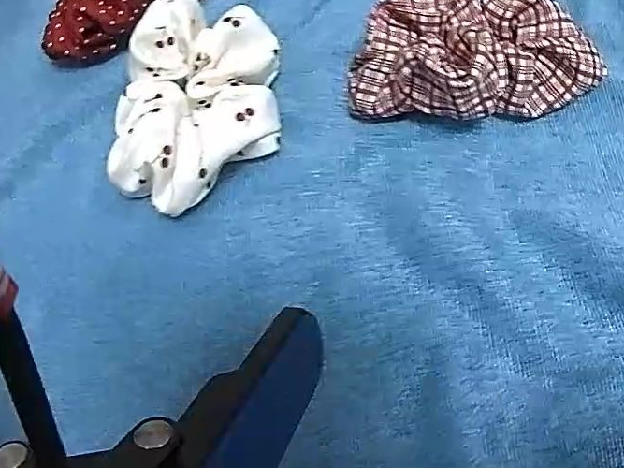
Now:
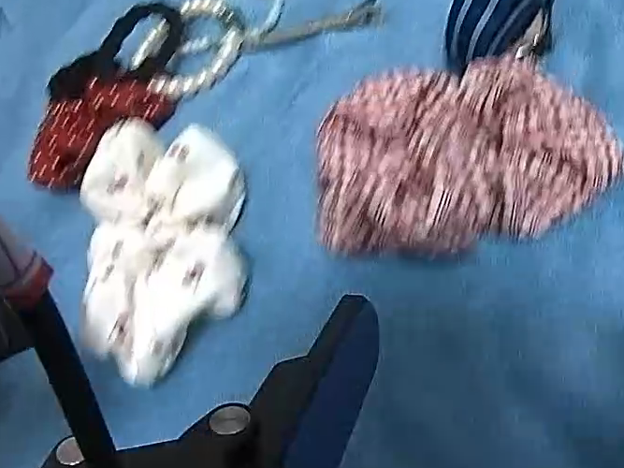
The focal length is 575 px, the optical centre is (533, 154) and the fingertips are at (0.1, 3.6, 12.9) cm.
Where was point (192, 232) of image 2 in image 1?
[236, 87]
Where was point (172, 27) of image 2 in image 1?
out of view
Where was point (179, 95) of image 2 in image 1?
out of view
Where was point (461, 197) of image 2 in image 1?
[486, 75]
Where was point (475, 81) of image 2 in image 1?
out of view
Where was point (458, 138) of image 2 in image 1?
[485, 33]
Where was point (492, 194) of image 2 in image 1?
[507, 77]
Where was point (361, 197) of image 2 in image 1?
[401, 68]
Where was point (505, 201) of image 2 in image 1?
[516, 84]
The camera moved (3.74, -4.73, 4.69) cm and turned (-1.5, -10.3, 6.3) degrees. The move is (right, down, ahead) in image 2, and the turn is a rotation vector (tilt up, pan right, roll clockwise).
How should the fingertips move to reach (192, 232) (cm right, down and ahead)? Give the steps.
In image 1: (236, 87)
Lens distortion: too large to triangulate
Depth ≈ 17.2 cm
Right of the camera ≈ -11.8 cm
Down from the camera ≈ 2.7 cm
Offset = (right, down, depth) - fingertips = (-11.8, 2.7, 17.2) - (0.1, 3.6, 12.9) = (-11.9, -0.9, 4.3) cm
Would the fingertips close on that exact spot? no
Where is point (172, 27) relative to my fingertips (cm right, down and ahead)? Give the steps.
In image 1: out of view, so can't triangulate
Depth ≈ 25.0 cm
Right of the camera ≈ -18.7 cm
Down from the camera ≈ -6.5 cm
Offset = (right, down, depth) - fingertips = (-18.7, -6.5, 25.0) - (0.1, 3.6, 12.9) = (-18.8, -10.1, 12.1) cm
Would the fingertips close on that exact spot? no
